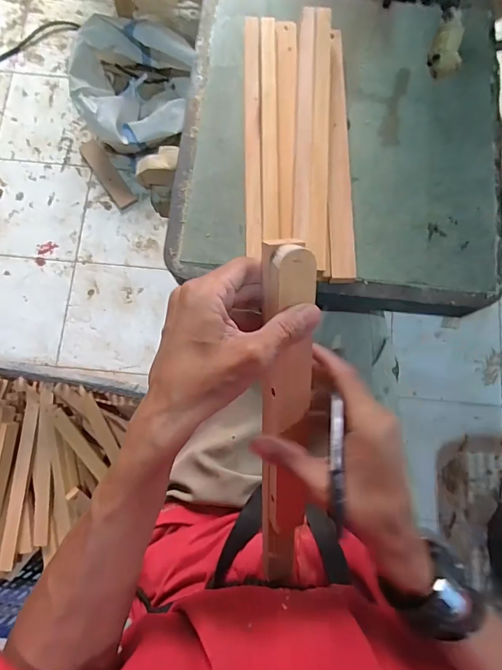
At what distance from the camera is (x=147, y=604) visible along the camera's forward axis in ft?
1.296

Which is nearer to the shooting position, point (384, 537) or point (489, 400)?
point (384, 537)

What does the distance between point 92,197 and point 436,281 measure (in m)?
1.073

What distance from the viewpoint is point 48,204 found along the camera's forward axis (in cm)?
119.1

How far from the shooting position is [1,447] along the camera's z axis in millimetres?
776

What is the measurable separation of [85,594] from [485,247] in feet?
1.556

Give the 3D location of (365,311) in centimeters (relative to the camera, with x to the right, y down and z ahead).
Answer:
(14.4, -3.0, 51.1)

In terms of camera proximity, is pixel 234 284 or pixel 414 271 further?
pixel 414 271

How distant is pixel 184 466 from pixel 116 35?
3.999ft

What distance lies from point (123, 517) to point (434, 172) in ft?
1.502

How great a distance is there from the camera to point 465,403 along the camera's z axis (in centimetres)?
106.9

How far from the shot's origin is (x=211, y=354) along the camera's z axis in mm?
230

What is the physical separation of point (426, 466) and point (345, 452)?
886mm

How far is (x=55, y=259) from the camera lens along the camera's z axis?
115.9 cm

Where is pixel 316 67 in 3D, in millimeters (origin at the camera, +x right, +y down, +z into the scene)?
(71, -289, 438)

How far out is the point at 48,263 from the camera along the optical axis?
115.7 centimetres

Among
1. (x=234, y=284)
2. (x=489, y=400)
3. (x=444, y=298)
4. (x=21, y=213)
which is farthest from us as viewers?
(x=21, y=213)

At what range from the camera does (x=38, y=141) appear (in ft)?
4.041

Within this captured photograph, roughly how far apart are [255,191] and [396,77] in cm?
24.2

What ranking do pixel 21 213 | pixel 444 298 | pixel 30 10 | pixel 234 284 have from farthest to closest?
pixel 30 10
pixel 21 213
pixel 444 298
pixel 234 284

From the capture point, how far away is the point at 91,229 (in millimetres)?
1182

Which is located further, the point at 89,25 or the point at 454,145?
the point at 89,25

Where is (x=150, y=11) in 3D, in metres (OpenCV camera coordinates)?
(-0.327, -1.054, 1.321)
